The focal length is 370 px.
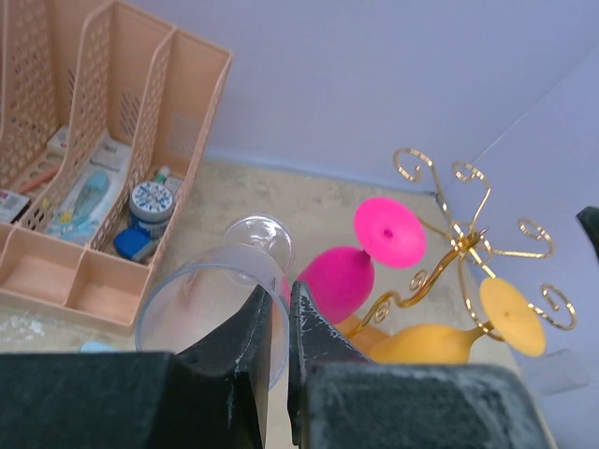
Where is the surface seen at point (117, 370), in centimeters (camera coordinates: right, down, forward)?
(-1.7, 1.3, 3.2)

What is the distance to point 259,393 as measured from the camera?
7.4 centimetres

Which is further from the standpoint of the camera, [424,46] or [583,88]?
[583,88]

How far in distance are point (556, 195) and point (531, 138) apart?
0.15 meters

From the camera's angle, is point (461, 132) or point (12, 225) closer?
point (12, 225)

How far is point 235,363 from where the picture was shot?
0.07m

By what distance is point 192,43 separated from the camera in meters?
0.50

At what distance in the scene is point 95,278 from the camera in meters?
0.50

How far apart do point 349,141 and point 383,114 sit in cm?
9.6

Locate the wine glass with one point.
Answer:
(211, 304)

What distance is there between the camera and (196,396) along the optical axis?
41 millimetres

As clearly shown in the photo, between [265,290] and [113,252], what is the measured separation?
50.3cm

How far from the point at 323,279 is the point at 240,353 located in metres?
0.33

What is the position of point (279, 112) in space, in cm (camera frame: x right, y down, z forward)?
(-5.0, -23.2, 73.5)

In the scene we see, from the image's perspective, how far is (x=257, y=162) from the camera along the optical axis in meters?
0.81

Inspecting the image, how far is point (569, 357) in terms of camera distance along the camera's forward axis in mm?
729

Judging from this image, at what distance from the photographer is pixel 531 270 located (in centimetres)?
81.8

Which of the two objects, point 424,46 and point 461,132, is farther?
point 461,132
